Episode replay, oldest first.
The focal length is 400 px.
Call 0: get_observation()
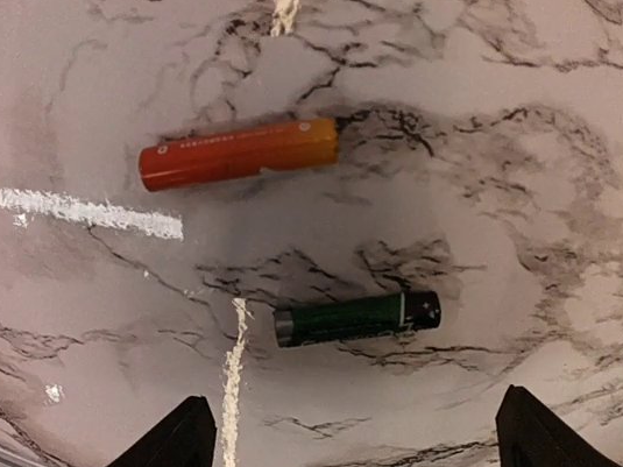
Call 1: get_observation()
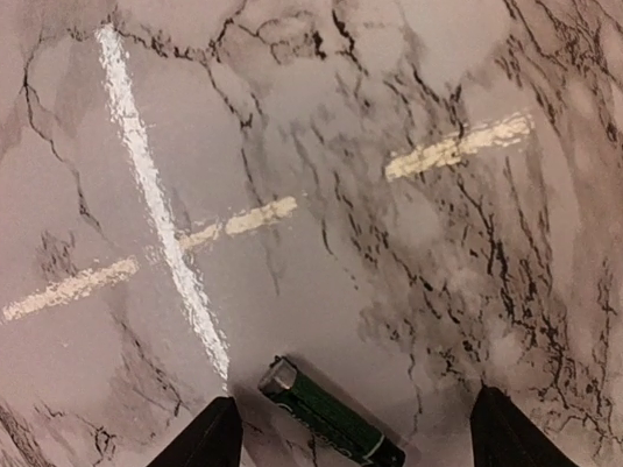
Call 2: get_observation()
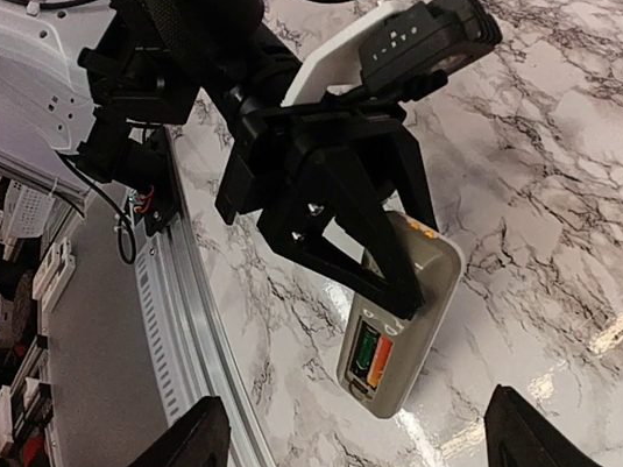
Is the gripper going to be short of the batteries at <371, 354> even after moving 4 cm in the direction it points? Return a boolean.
true
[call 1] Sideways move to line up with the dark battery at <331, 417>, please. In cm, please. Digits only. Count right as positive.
-0.6
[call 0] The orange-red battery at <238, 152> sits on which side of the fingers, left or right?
left
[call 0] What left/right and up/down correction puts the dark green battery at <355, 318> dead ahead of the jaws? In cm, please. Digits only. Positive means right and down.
[+0.0, -2.1]
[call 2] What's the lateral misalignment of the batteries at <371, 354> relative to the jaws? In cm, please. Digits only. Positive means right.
+1.0
